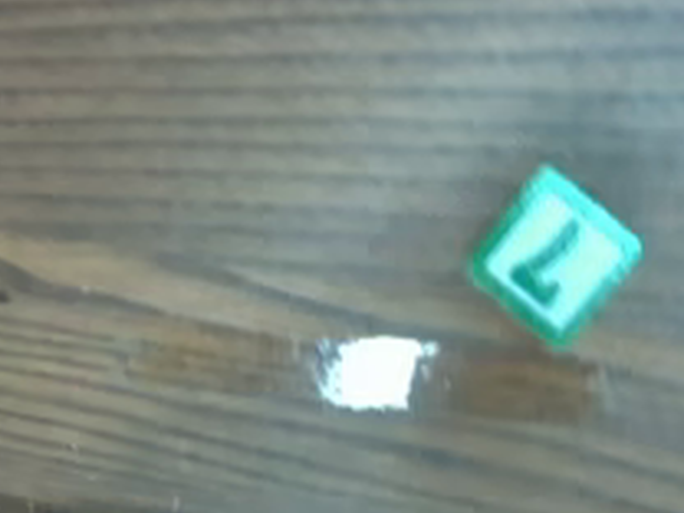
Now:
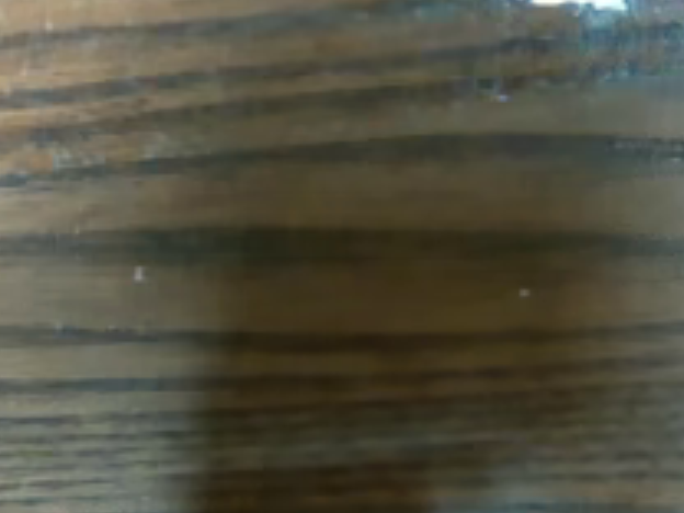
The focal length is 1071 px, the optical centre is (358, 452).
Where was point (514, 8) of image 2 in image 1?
[561, 395]
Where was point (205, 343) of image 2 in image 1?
[407, 491]
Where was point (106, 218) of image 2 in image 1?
[381, 433]
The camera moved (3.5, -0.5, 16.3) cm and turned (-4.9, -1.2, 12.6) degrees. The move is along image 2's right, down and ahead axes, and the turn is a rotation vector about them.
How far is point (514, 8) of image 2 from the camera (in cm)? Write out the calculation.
Match in image 1: (561, 395)
Lens distortion: small
Corrected for the turn = (561, 395) rotated by (4.9, 1.2, -12.6) degrees = (559, 257)
Shift in y = 257 − 8 = 249 px
Pixels from centre = 257 − 452 = -195 px
Depth = (focal length × move down − pixels from centre × move ahead) ÷ shift = (1071 × (-0.5) − (-195) × 16.3) ÷ 249 = (-535.5 − (-3178.5)) ÷ 249 = 2643 ÷ 249 = 10.6 cm
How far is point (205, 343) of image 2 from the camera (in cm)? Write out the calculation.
Match in image 1: (407, 491)
Lens distortion: small
Corrected for the turn = (407, 491) rotated by (4.9, 1.2, -12.6) degrees = (427, 386)
Shift in x = 427 − 205 = 222 px
Pixels from centre = 427 − 358 = 69 px
Depth = (focal length × move right − pixels from centre × move ahead) ÷ shift = (1071 × 3.5 − 69 × 16.3) ÷ 222 = (3748.5 − 1124.7) ÷ 222 = 2623.8 ÷ 222 = 11.8 cm
